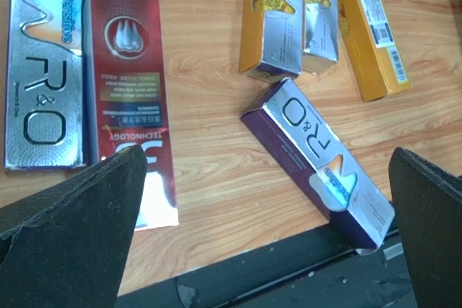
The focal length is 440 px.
Would the silver Sensitive carton near [45, 40] get closer to the centre if the camera's view shifted right?
No.

Tapping the silver Sensitive carton near [45, 40] on its left edge sends it which way, away from the centre or toward the centre of the image?
Toward the centre.

